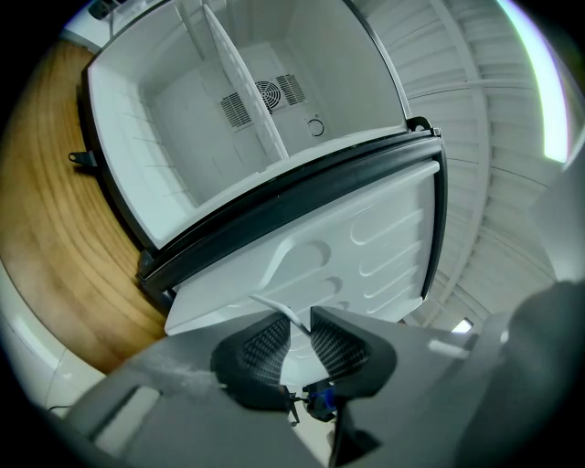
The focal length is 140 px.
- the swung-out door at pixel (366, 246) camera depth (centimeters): 16.8
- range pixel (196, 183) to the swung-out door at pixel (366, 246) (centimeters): 39.9
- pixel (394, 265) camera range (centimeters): 20.2
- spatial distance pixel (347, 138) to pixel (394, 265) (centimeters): 20.9
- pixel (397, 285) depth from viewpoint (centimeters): 23.2
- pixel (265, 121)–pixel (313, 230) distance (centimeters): 16.7
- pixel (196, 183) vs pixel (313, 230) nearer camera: pixel (313, 230)
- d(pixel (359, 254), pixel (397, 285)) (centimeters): 15.1
